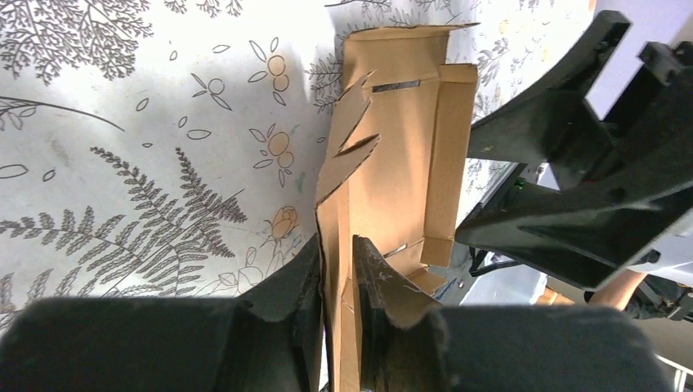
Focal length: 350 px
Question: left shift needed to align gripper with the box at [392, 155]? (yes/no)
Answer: no

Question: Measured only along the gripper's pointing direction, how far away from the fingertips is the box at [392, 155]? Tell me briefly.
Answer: 3.5 in in the pointing direction.

